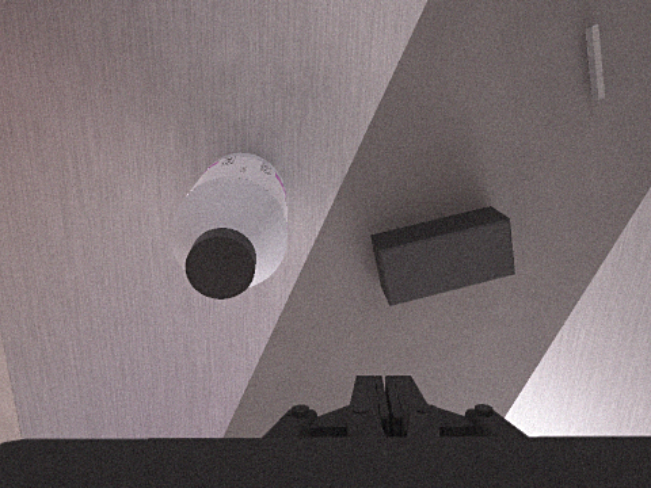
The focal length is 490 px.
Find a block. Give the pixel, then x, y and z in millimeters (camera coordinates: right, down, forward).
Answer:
(444,255), at (83, 8, 340)

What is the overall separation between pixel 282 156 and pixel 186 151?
64mm

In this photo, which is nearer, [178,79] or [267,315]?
[178,79]

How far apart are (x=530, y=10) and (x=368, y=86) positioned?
0.402 ft

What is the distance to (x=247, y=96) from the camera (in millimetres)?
331

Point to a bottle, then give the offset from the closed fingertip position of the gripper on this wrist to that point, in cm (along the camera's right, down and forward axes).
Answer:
(231, 227), offset (-6.2, -6.1, 7.8)

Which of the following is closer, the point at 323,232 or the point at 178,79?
the point at 178,79

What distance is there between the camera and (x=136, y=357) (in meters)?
0.39

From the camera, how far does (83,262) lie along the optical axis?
0.36 metres

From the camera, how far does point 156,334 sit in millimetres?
382

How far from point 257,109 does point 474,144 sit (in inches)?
6.15

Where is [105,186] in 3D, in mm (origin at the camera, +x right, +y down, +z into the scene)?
(-147, -39, 343)

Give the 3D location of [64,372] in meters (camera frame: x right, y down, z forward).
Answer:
(-0.195, 0.096, 0.386)

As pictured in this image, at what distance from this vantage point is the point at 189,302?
376 mm

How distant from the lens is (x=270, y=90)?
331 mm

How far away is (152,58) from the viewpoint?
1.048ft

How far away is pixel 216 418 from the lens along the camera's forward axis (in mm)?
412

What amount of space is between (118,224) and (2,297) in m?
0.10
